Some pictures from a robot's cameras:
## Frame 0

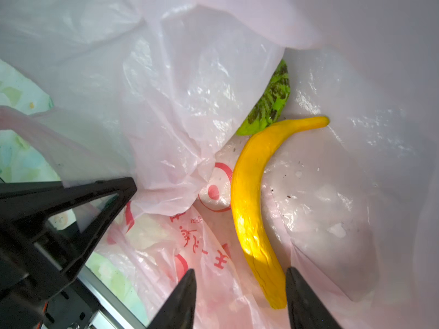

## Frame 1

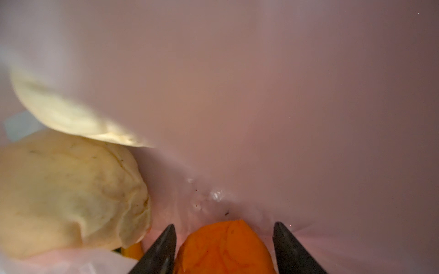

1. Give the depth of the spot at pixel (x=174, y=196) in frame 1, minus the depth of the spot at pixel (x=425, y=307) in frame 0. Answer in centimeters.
-2.2 cm.
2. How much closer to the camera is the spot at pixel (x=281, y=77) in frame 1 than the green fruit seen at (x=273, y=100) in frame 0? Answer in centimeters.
6.4 cm.
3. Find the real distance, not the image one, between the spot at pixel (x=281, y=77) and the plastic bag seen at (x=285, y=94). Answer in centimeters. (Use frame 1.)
Approximately 1.1 cm.
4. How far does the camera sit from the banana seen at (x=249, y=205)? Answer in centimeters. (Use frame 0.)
Approximately 16.8 cm.
